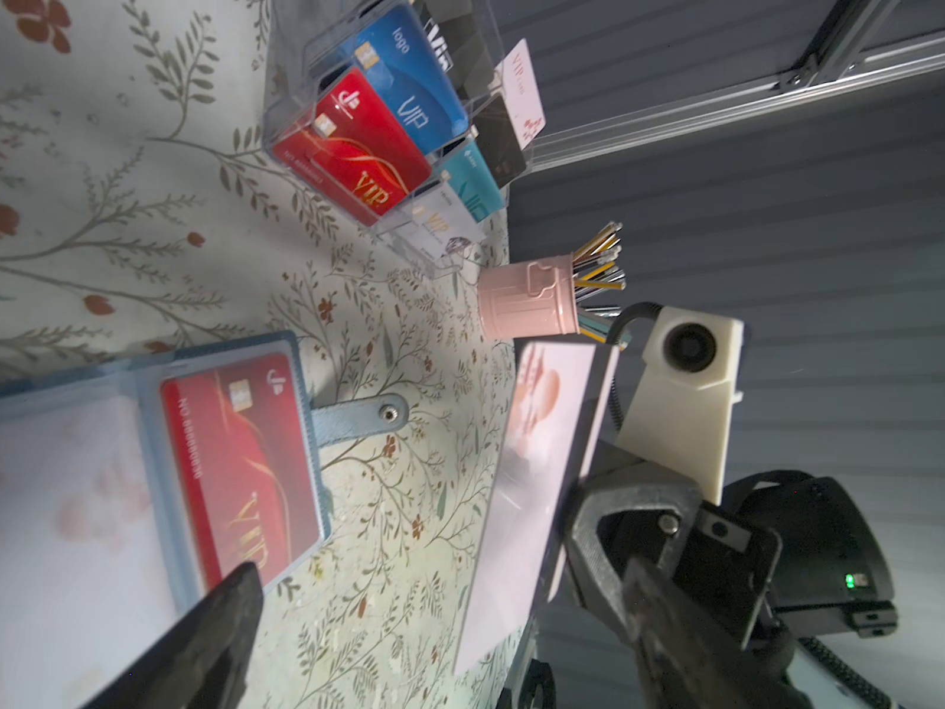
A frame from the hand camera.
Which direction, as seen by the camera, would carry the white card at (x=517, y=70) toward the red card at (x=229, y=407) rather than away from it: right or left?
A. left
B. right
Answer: A. left
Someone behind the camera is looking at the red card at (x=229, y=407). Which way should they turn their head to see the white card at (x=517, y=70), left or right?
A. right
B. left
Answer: A. right
